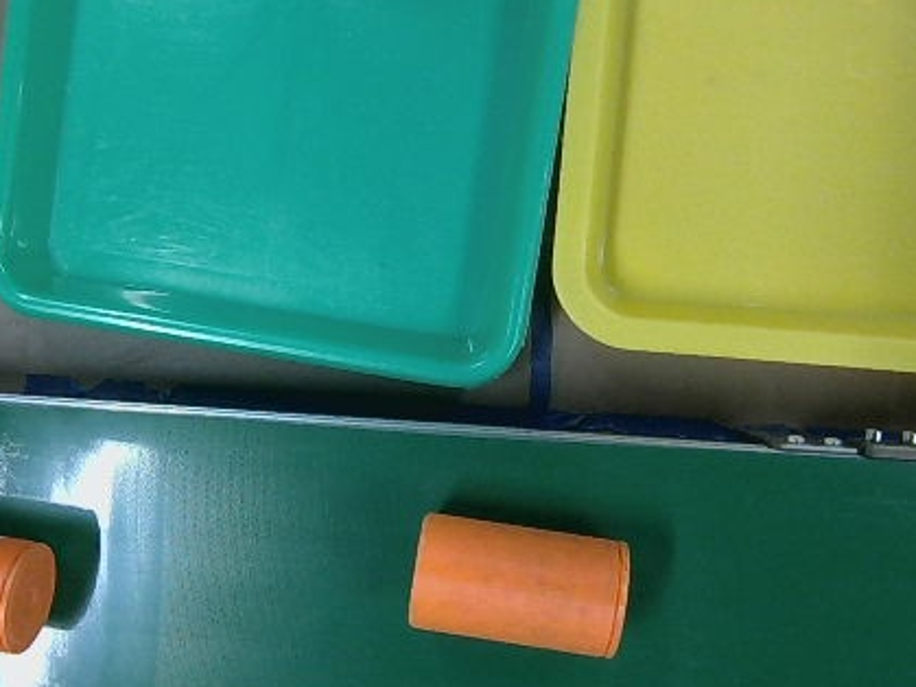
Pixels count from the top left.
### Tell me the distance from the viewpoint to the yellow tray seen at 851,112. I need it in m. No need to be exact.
About 0.46 m from the camera.

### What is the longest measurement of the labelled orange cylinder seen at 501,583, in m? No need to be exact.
My estimate is 0.08 m.

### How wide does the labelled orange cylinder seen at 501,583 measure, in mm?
Around 45 mm, I'd say.

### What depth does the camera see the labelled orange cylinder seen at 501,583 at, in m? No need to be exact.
0.40 m.

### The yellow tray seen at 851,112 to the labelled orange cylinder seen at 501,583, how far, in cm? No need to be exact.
Around 26 cm.

